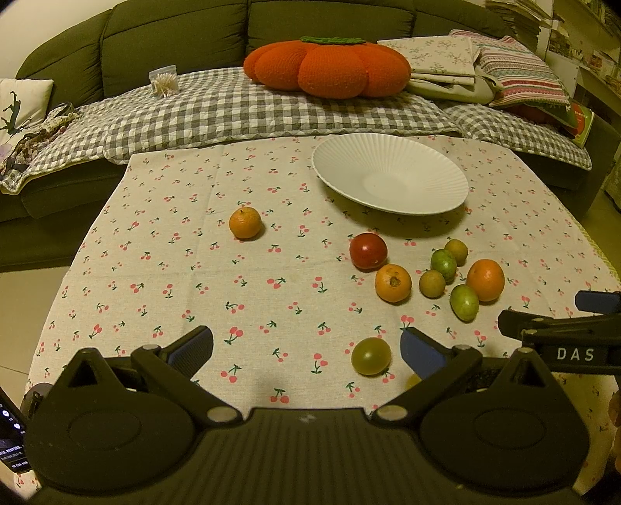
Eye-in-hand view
Query: Between the orange pumpkin cushion and the yellow-green tomato at (371,356), what's closest to the camera?
Result: The yellow-green tomato
Query: Estimate the small orange's real width, not how big it looks in the image.
Result: 3.6 centimeters
Query: Estimate the red tomato at (368,251)'s real width, not how big it looks in the image.
Result: 3.7 centimeters
Query: Please identify which of the small orange and the white ribbed plate is nearest the camera.
Result: The small orange
Query: Who is nearer to the camera, the red tomato at (368,251) or the checked blanket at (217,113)?
Result: The red tomato
